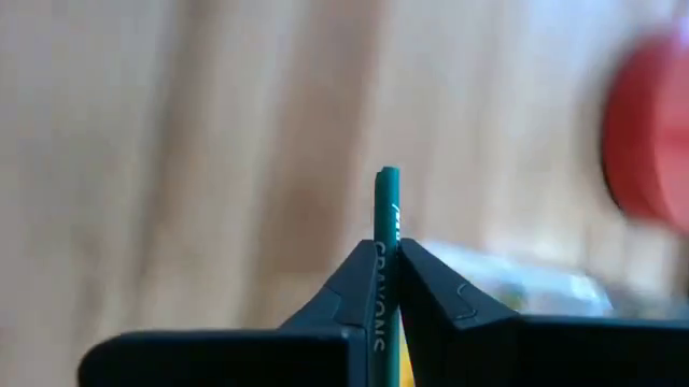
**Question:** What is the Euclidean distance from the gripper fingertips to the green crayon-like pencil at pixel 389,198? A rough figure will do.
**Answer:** It's 0.02 m.

